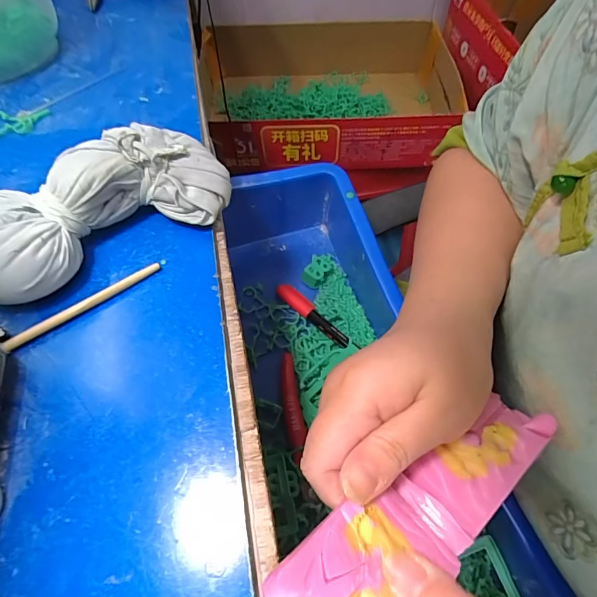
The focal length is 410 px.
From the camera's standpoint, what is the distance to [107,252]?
0.761 feet

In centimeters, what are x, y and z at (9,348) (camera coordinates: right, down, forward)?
(-13.6, 2.4, 20.0)

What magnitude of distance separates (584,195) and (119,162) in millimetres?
228

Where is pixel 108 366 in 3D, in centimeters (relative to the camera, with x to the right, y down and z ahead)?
(-9.0, 3.3, 19.8)

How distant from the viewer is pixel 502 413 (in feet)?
0.643

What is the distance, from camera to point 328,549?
0.458ft

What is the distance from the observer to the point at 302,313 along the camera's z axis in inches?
14.18

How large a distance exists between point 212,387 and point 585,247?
0.605 feet

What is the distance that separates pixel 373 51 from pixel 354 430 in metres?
0.772

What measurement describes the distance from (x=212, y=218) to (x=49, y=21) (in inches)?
9.11

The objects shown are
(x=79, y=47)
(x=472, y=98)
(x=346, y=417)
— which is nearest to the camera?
(x=346, y=417)

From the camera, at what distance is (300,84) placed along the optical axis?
2.616 ft

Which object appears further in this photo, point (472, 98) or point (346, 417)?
point (472, 98)

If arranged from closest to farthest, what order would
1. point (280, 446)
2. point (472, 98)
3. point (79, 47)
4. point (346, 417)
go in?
point (346, 417)
point (280, 446)
point (79, 47)
point (472, 98)

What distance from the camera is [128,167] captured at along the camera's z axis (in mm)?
213

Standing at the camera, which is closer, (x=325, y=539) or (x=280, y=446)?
(x=325, y=539)

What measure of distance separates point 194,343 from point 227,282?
0.131 ft

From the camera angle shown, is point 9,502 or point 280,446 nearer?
point 9,502

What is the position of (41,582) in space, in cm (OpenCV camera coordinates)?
(-9.5, 10.6, 15.5)

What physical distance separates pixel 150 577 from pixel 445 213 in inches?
10.41

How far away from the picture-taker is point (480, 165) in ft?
0.951

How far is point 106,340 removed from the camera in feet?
0.673

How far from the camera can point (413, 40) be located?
72.5 cm
